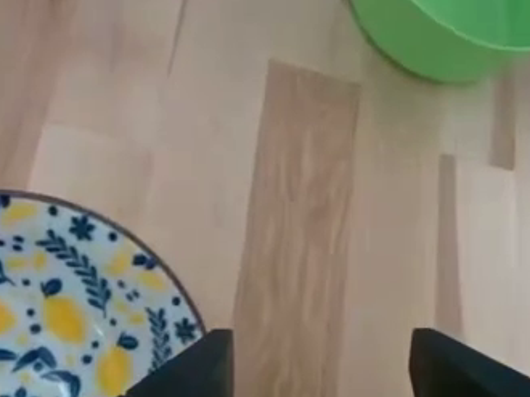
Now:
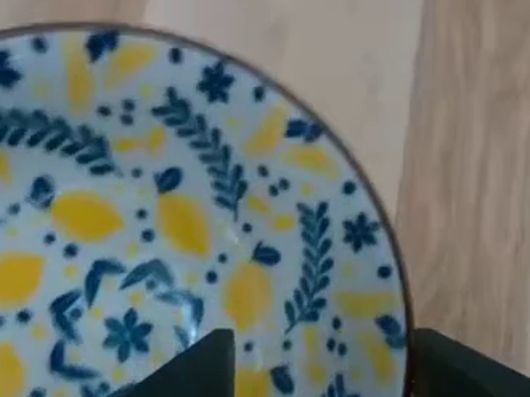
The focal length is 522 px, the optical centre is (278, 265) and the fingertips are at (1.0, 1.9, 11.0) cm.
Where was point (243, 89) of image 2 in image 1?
[101, 233]
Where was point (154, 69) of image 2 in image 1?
[37, 218]
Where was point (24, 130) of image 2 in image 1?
out of view
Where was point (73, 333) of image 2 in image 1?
out of view
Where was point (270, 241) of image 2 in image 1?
[130, 332]
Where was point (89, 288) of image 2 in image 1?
out of view
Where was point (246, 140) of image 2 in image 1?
[106, 264]
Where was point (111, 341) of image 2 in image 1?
out of view
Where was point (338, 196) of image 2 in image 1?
[170, 306]
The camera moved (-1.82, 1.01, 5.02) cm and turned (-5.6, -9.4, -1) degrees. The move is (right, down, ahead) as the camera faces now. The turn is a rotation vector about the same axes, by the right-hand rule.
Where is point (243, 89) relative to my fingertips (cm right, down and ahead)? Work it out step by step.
Match in image 1: (101, 233)
Lens distortion: small
With the camera's turn undone = (101, 233) rotated by (5.6, 9.4, 1) degrees = (192, 181)
Shift in y = 181 - 89 = 92 px
Pixels from centre = 181 - 265 = -84 px
Depth = (focal length * move down - pixels from centre * move ahead) / shift = (522 * 1.01 - (-84) * 5.02) / 92 = (527.22 - (-421.68)) / 92 = 948.9 / 92 = 10.3 cm
Right of the camera = (x - centre x) * depth / focal length = (243 - 278) * 10.3 / 522 = -0.7 cm
Down from the camera = (y - centre y) * depth / focal length = (89 - 265) * 10.3 / 522 = -3.5 cm
From the fingertips = (right, down, depth) - fingertips = (-0.7, -3.5, 10.3) - (1.0, 1.9, 11.0) = (-1.7, -5.4, -0.7) cm
Is that point where the fingertips would close? no
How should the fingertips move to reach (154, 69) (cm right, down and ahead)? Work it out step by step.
Match in image 1: (37, 218)
Lens distortion: small
With the camera's turn undone = (37, 218) rotated by (5.6, 9.4, 1) degrees = (133, 167)
Shift in y = 167 - 69 = 98 px
Pixels from centre = 167 - 265 = -98 px
Depth = (focal length * move down - pixels from centre * move ahead) / shift = (522 * 1.01 - (-98) * 5.02) / 98 = (527.22 - (-491.96)) / 98 = 1019.18 / 98 = 10.4 cm
Right of the camera = (x - centre x) * depth / focal length = (154 - 278) * 10.4 / 522 = -2.5 cm
Down from the camera = (y - centre y) * depth / focal length = (69 - 265) * 10.4 / 522 = -3.9 cm
From the fingertips = (right, down, depth) - fingertips = (-2.5, -3.9, 10.4) - (1.0, 1.9, 11.0) = (-3.5, -5.8, -0.6) cm
Is that point where the fingertips would close? no
